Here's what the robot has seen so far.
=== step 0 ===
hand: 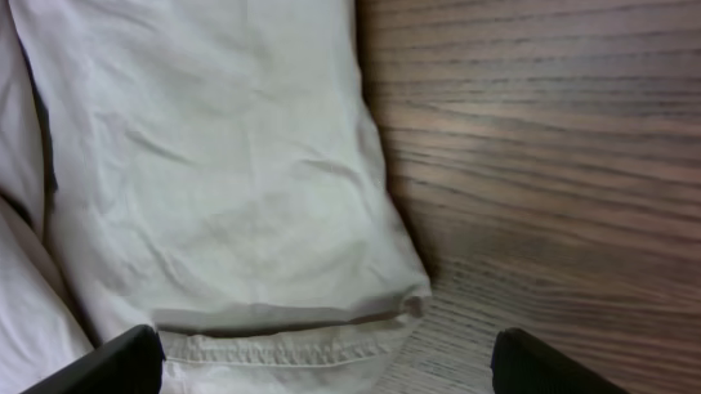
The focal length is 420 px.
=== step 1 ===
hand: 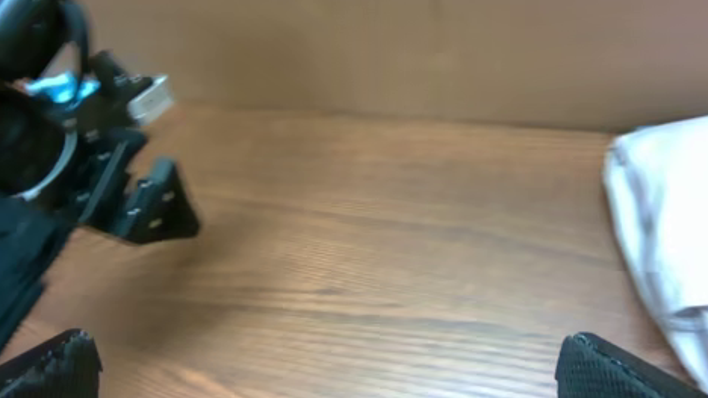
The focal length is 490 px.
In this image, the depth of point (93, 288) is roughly 23.3 inches.
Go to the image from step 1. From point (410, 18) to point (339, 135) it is 7.9 inches.
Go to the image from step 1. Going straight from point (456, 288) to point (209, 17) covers 16.8 inches.
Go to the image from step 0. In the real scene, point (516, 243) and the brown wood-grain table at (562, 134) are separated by 2.0 inches, point to point.
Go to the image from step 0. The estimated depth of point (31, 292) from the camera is 10.0 inches.
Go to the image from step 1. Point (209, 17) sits 22.9 inches from the camera.
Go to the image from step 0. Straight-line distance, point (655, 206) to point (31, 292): 13.4 inches.
